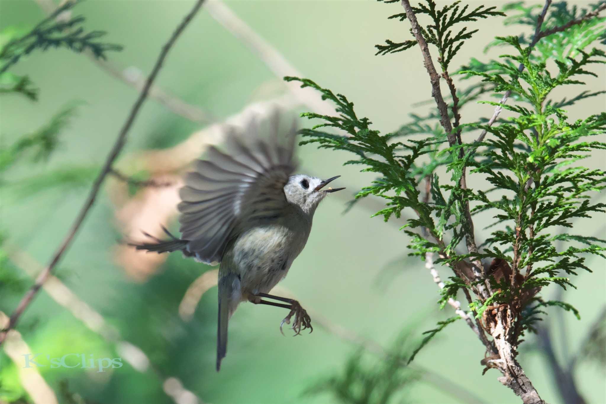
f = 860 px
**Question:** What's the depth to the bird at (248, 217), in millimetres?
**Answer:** 265

